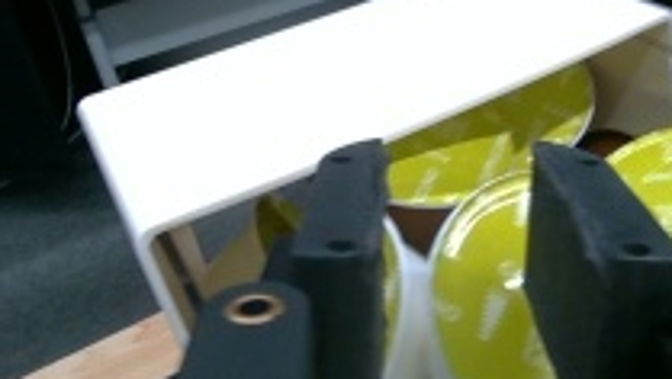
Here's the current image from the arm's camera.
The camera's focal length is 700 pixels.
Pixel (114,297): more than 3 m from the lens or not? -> No.
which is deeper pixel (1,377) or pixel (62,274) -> pixel (62,274)
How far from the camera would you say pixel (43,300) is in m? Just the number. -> 1.44
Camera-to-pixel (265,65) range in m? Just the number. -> 0.17
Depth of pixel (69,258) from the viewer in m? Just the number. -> 1.54
